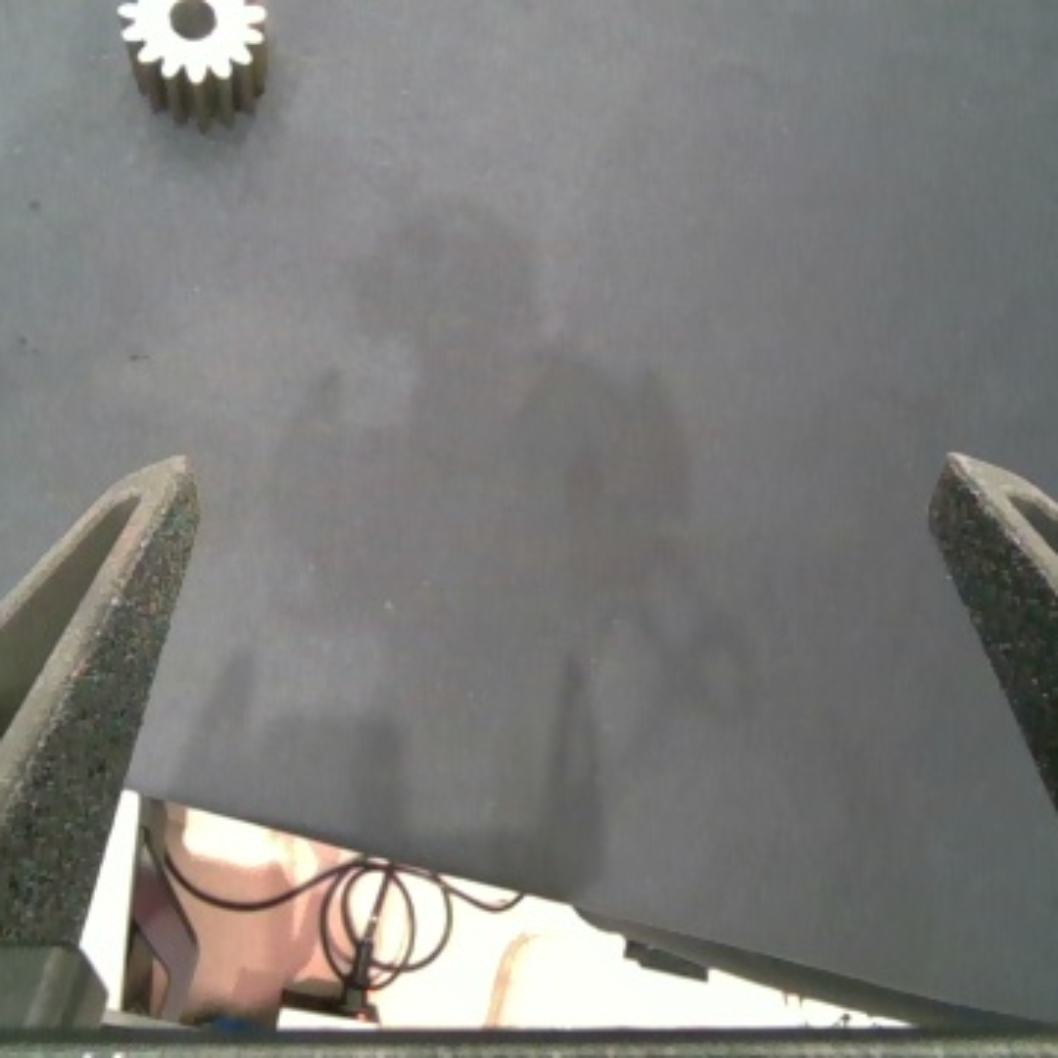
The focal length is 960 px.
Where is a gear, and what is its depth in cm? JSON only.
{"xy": [192, 89], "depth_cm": 29.3}
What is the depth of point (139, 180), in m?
0.304
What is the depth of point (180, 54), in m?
0.286
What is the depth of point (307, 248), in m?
0.311
